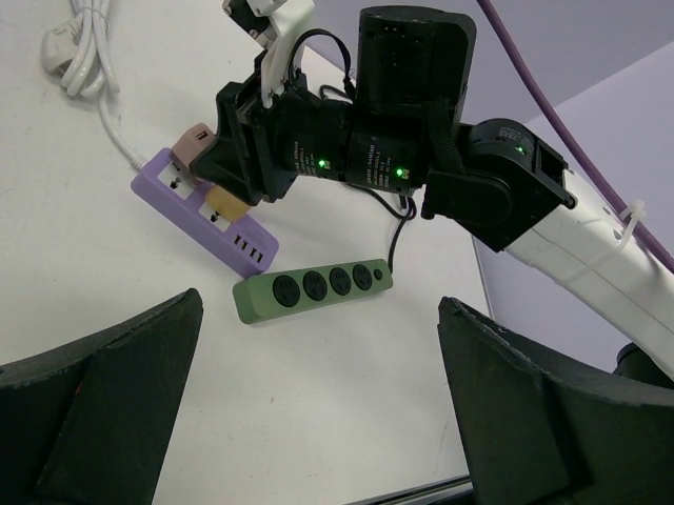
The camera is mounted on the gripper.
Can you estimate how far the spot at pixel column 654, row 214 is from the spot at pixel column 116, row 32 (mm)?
Roughly 890mm in a straight line.
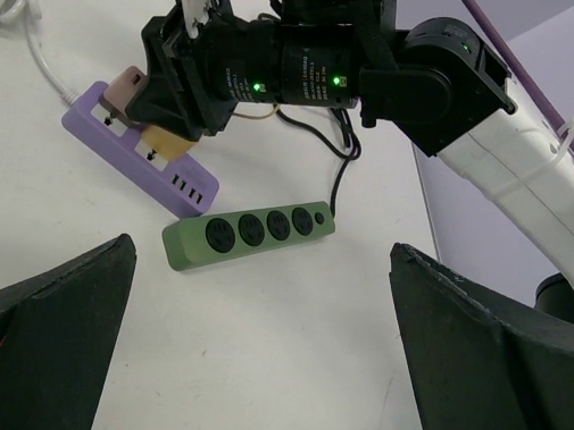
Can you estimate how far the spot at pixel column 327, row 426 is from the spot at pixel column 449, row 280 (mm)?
Roughly 474mm in a straight line.
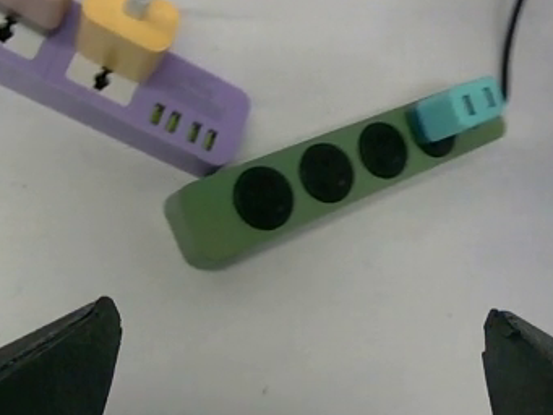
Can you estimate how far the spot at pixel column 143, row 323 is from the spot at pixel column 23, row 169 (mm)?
Roughly 103mm in a straight line.
